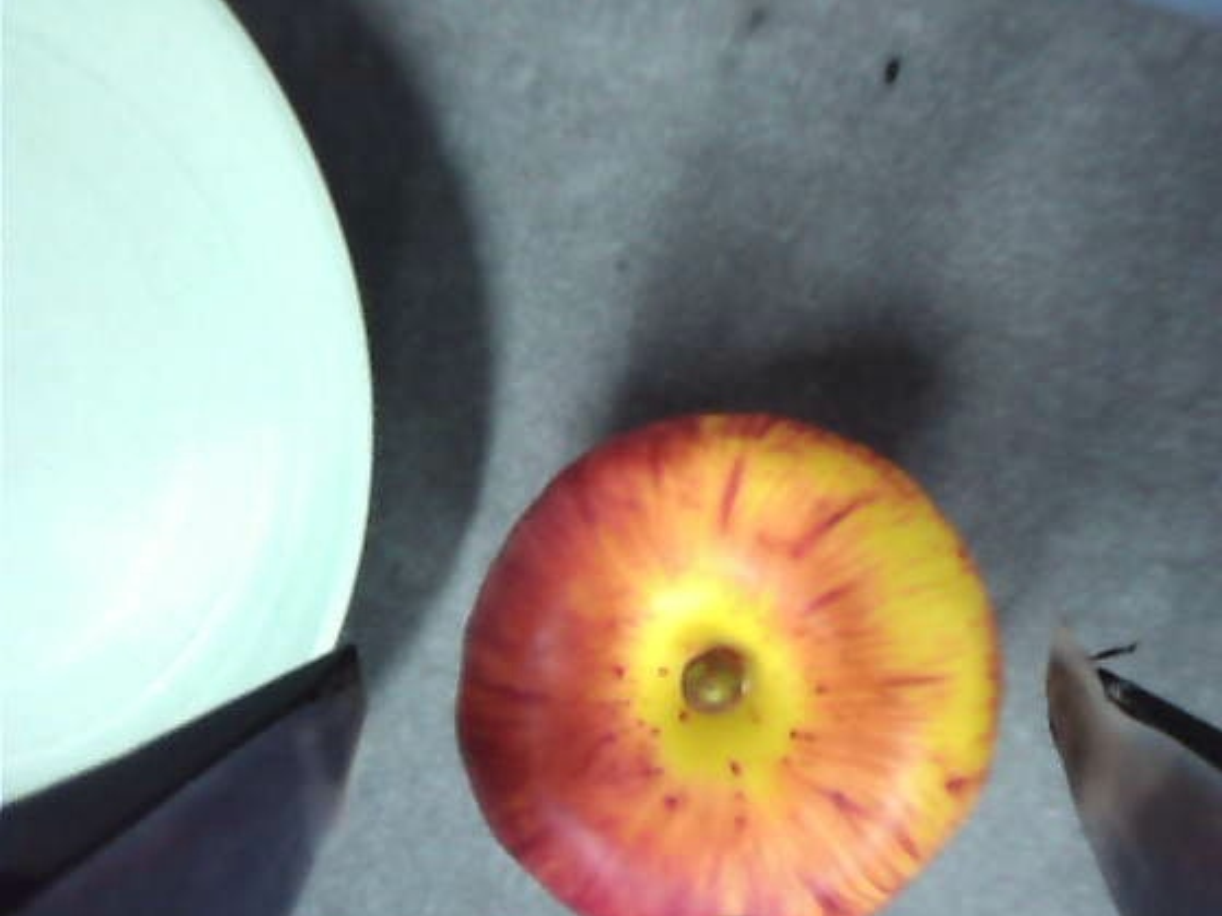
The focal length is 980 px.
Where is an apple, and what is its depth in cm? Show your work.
Pixel: (731, 661)
Edge pixels: (462, 680), (1000, 680)
Size in the image = 1000 − 462 = 538 px
Physical size ≈ 6.5 cm
Distance from the camera = focal length × physical size / size in the image = 980 × 6.5 / 538 = 11.8 cm
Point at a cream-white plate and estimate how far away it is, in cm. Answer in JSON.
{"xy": [186, 482], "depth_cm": 17.9}
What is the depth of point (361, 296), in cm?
17.7
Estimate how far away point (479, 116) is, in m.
0.173
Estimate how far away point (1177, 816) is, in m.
0.104
